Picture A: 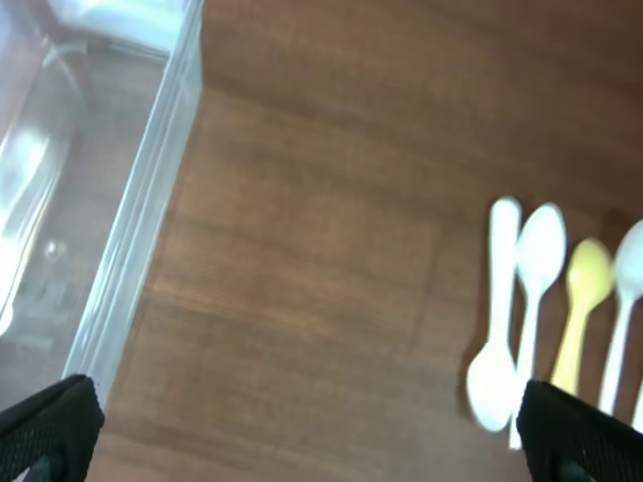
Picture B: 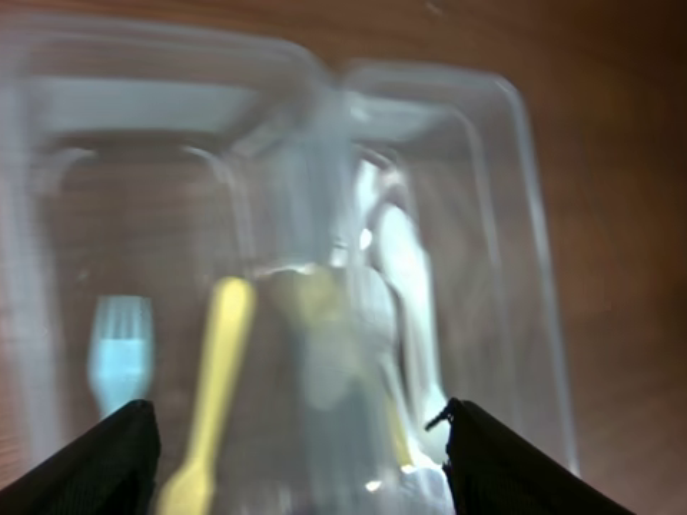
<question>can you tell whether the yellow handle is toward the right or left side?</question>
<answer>Left</answer>
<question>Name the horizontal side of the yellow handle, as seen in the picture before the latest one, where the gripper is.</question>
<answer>Left</answer>
